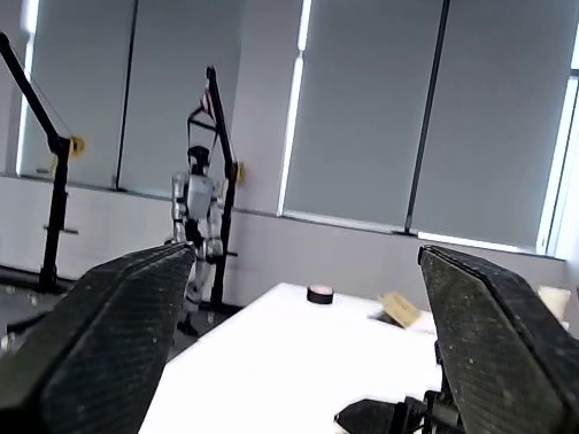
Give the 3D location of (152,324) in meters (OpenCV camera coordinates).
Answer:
(-0.029, 0.023, 0.077)

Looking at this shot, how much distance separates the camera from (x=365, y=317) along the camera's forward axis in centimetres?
110.2

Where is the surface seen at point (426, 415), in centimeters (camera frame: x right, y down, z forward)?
(9.6, 13.8, 23.5)

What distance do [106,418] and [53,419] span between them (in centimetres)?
1.3

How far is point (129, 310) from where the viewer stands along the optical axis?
6.8cm

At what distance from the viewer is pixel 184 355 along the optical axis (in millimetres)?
745

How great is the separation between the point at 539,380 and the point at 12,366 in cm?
7.4

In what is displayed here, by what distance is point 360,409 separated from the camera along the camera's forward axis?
23.2 cm

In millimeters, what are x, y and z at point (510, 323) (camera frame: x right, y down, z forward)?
(38, 18, 57)

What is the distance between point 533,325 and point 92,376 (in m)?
0.073

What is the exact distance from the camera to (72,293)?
66 mm

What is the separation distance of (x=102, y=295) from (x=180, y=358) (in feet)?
2.438

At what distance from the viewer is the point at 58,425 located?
0.164ft

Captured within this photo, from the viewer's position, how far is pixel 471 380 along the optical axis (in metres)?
0.067

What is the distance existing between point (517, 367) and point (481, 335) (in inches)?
0.40

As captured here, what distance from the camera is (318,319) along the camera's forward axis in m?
1.037

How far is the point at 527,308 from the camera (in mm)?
59
